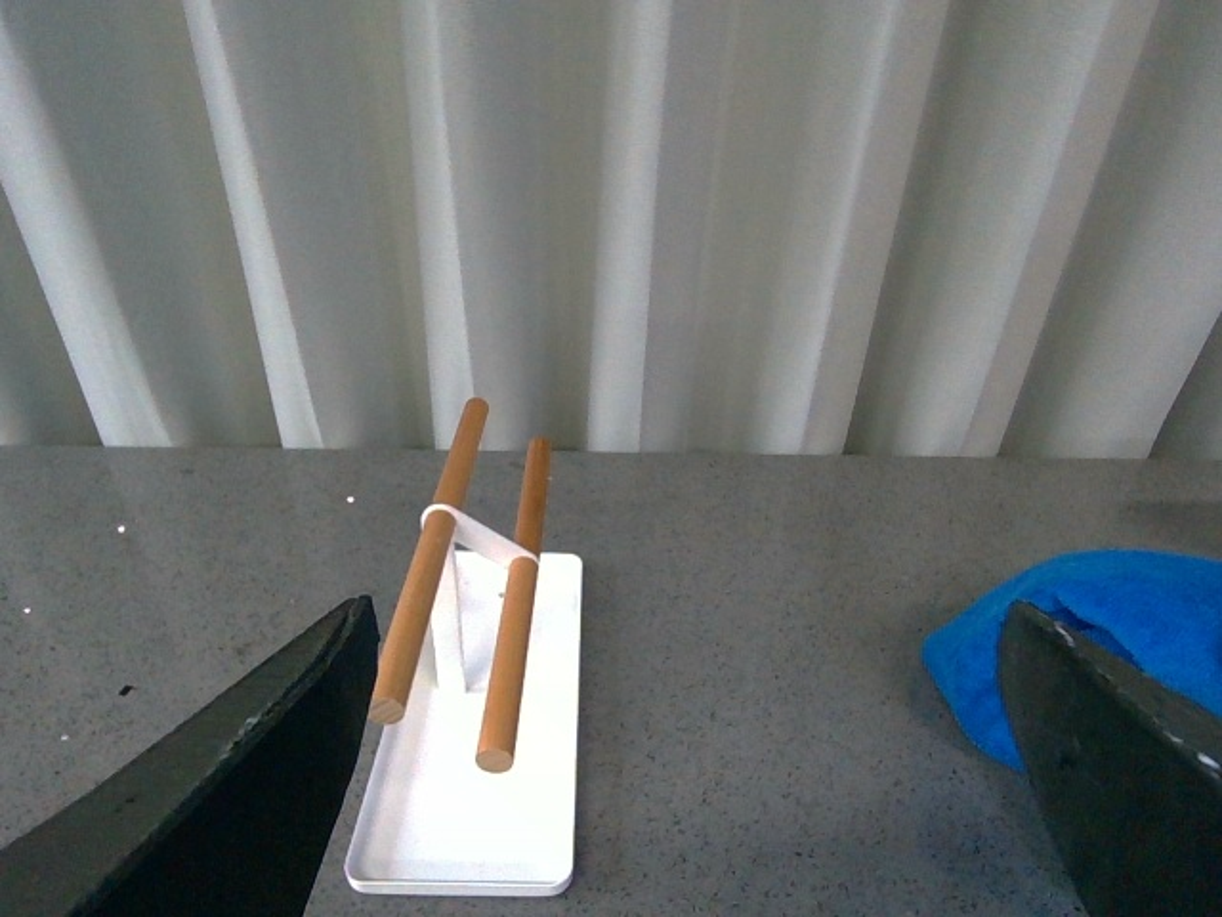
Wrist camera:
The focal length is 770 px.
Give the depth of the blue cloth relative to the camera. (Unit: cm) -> 35.8 cm
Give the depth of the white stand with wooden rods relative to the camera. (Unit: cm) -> 39.8 cm
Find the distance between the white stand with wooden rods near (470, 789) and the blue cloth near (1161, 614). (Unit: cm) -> 35.2 cm
